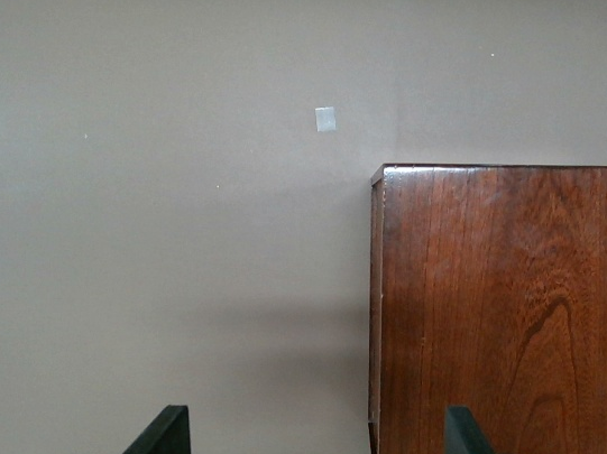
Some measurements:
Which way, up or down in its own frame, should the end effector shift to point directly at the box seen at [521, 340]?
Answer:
down
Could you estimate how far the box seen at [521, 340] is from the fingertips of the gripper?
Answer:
0.273 m
